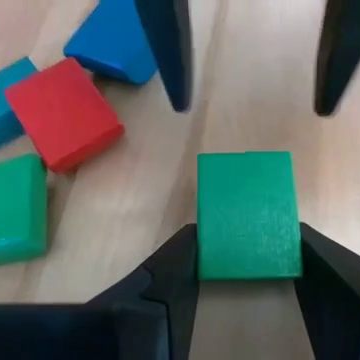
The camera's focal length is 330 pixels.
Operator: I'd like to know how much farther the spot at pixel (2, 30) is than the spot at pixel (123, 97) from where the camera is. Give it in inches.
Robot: 1.1
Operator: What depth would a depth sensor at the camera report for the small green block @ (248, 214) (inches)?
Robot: 3.8
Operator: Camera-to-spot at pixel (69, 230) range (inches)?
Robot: 4.8
